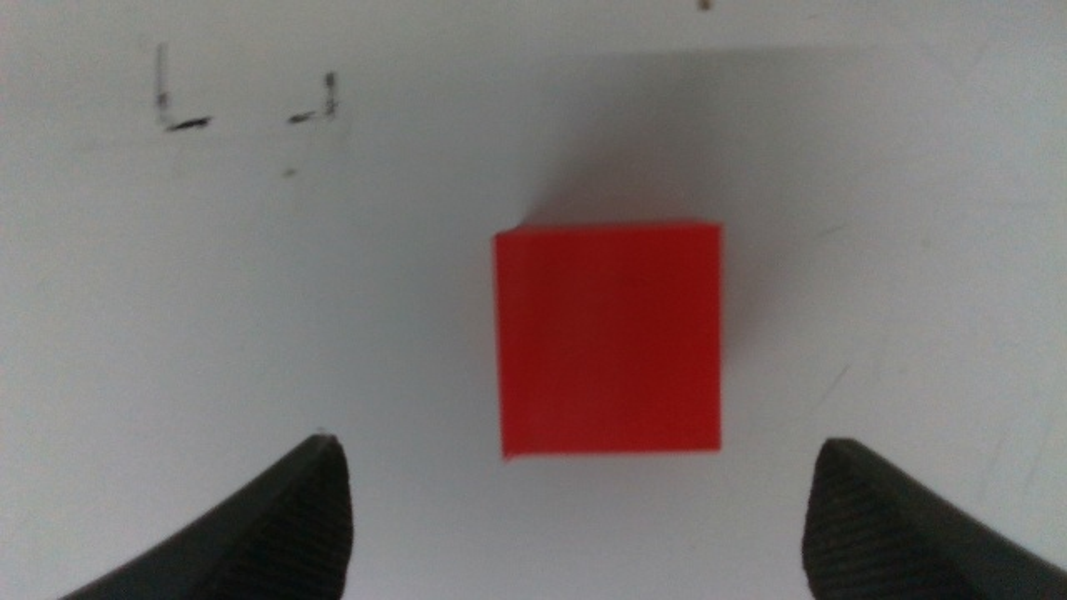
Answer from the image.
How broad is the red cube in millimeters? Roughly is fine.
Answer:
Approximately 50 mm
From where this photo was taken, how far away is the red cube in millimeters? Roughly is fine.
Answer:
Approximately 167 mm
